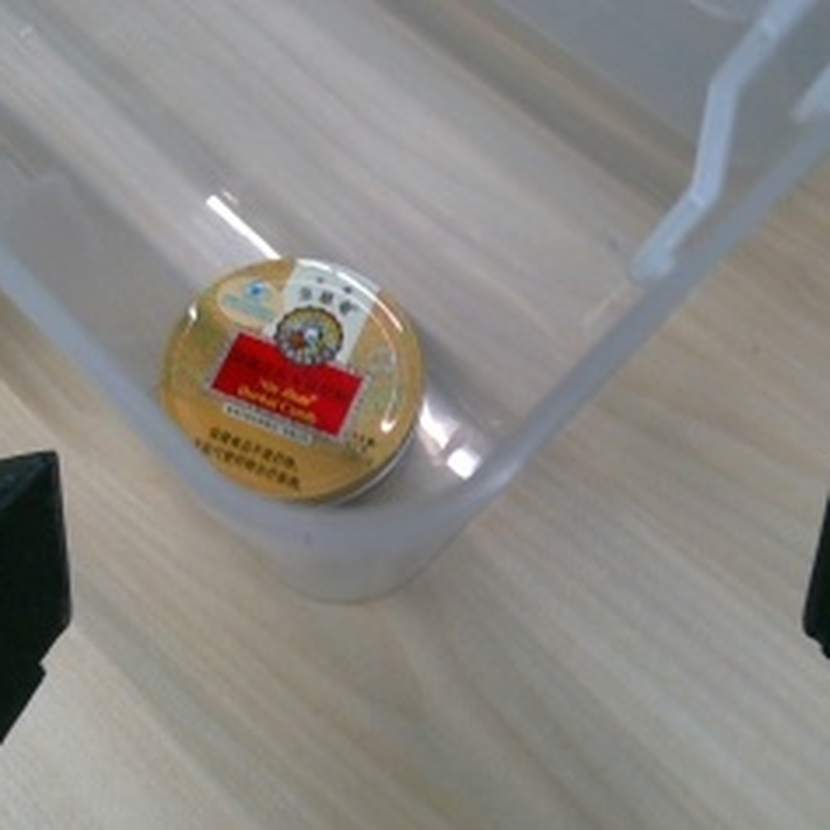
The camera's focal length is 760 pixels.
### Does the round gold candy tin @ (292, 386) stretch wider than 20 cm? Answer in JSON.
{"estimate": false}

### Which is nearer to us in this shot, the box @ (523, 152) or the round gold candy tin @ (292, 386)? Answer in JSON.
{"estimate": "round gold candy tin"}

